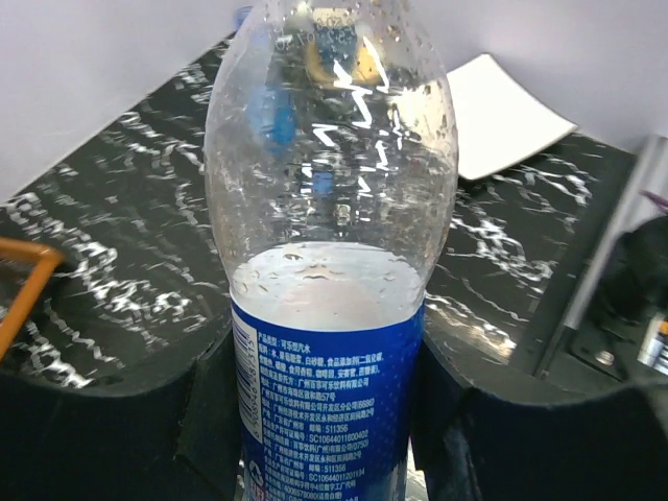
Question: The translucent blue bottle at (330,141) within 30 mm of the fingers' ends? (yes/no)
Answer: no

